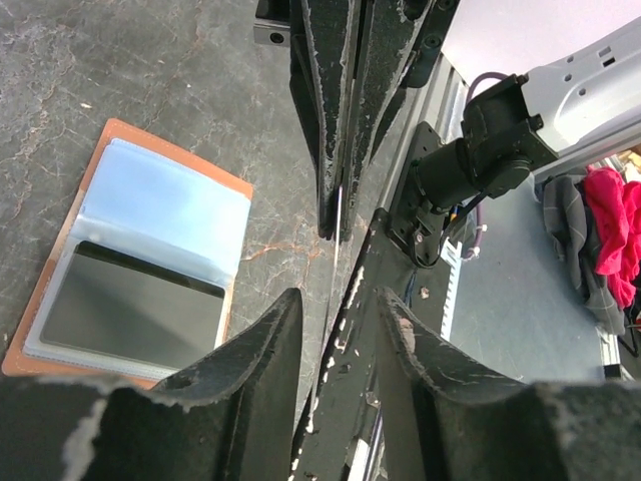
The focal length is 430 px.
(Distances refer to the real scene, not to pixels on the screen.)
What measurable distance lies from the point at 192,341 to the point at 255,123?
0.189 meters

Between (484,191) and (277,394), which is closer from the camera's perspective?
(277,394)

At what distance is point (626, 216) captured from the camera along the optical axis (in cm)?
69.4

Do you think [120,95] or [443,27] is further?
[120,95]

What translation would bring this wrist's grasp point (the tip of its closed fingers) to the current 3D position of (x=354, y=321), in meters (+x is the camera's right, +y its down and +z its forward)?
(0.022, 0.047, 0.206)

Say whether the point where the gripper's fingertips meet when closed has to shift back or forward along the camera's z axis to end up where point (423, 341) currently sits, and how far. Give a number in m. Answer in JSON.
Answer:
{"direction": "back", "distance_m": 0.055}

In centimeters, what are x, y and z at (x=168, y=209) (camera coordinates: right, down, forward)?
(-9.1, -1.9, 26.7)

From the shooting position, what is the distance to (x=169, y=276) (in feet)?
0.835

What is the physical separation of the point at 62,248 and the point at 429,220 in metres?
0.337

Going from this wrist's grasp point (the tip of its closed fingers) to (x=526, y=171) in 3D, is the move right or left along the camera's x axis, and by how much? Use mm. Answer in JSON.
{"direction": "right", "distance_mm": 180}

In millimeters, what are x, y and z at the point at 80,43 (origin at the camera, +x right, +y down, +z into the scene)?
(-153, -126, 283)

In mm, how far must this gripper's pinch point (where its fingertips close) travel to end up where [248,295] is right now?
160

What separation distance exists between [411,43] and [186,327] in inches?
7.58

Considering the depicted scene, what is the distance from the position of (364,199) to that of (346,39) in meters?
0.288

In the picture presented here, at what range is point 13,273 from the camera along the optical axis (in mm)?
218

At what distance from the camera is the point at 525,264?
60.9cm

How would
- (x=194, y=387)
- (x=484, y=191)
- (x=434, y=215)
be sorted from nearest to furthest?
1. (x=194, y=387)
2. (x=484, y=191)
3. (x=434, y=215)

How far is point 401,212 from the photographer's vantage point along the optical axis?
1.426 feet

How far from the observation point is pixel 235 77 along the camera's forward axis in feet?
1.190

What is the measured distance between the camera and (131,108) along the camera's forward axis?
0.953 ft

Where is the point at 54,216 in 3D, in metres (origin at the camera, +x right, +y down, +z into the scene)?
(-0.142, -0.013, 0.239)

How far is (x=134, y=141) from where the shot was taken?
0.911ft

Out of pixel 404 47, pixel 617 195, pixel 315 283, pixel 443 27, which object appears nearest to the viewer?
pixel 404 47

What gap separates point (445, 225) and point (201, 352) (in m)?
0.324

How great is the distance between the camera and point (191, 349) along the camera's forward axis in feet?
0.816

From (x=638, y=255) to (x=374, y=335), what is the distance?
1.922 ft

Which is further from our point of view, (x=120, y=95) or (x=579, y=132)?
(x=579, y=132)
